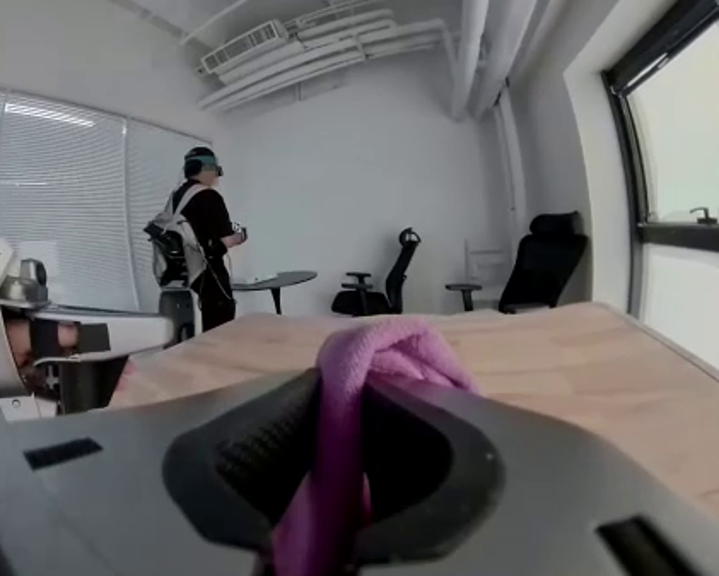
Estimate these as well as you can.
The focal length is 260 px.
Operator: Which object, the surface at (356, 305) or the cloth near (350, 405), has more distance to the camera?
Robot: surface at (356, 305)
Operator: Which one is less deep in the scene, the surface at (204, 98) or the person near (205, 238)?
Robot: person near (205, 238)
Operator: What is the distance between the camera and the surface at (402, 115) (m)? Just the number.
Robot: 2.16
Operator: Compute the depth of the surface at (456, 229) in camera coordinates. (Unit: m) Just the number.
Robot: 2.27
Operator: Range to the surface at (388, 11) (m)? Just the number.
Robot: 1.47
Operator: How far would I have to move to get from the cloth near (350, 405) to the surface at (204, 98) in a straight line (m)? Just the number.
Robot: 3.42
